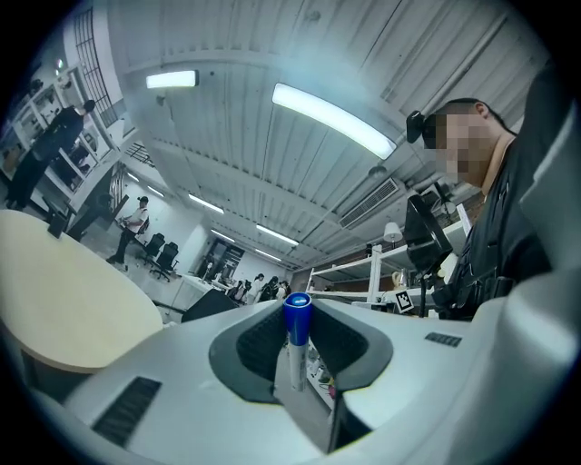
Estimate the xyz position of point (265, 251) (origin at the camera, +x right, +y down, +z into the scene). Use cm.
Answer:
(-90.7, 72.3, 462.2)

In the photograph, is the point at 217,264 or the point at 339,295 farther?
the point at 217,264

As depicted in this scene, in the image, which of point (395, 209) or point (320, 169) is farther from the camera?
point (320, 169)

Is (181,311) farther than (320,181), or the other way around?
(320,181)

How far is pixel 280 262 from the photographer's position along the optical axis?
4.821 metres

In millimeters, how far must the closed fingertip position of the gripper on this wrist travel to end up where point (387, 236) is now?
1674

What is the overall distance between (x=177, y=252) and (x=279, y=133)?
15.185 feet

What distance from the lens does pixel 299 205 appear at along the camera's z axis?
2563 mm

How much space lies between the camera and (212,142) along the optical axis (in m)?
2.038

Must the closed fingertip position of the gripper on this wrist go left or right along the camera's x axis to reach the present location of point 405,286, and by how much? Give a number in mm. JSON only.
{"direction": "right", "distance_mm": 994}

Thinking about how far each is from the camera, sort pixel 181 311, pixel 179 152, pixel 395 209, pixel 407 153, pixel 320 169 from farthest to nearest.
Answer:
pixel 179 152 → pixel 320 169 → pixel 395 209 → pixel 407 153 → pixel 181 311

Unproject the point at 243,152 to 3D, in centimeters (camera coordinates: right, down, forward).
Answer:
(-81.6, -132.0, 207.8)

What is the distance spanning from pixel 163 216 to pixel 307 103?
18.417 ft

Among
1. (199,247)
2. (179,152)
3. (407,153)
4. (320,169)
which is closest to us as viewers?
(407,153)

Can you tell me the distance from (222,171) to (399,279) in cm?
317.6

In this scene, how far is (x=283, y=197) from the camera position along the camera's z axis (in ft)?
8.326

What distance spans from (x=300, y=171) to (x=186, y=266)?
465.8 centimetres

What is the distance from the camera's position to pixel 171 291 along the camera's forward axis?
2.987m

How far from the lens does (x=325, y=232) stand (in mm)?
3409

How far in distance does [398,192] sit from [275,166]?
6.061 ft

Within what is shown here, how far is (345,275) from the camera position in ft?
7.886

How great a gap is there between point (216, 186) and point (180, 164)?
124.7 centimetres

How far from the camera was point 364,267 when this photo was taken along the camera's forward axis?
5.720 feet

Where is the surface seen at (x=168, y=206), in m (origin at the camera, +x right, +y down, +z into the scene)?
(-4.560, -0.865, 4.036)

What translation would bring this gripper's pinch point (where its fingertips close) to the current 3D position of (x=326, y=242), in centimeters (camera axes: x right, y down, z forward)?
(95.3, 28.4, 366.9)

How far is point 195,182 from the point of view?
3280 millimetres

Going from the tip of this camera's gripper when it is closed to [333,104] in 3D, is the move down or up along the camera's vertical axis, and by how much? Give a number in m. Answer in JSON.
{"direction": "up", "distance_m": 1.074}
